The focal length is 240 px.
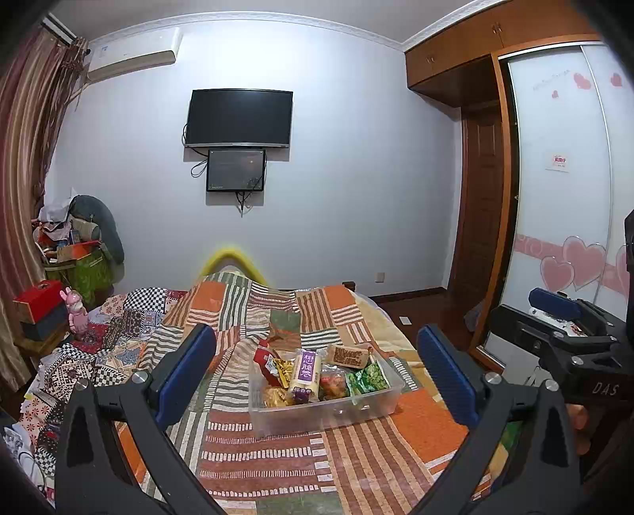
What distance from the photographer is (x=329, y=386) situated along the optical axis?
0.370 m

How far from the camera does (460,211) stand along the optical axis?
2.113 m

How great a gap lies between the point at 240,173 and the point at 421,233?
5.469ft

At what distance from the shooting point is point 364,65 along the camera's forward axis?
5.177ft

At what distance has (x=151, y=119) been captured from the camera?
123.6 cm

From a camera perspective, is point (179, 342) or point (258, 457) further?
point (179, 342)

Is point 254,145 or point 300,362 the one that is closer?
point 300,362

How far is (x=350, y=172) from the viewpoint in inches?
70.73

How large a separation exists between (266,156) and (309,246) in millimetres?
743

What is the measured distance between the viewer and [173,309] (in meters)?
0.784

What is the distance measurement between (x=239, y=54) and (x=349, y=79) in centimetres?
89.2

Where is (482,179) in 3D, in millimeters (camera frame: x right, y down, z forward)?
(1518, -708, 1804)

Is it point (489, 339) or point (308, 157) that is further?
point (308, 157)

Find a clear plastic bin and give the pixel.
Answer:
(317, 412)

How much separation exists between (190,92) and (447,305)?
289.6cm

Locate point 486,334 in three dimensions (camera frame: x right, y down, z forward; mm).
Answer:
(1094, 512, 1248)

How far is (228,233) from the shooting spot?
5.403 feet

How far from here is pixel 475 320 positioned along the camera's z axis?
5.170 ft
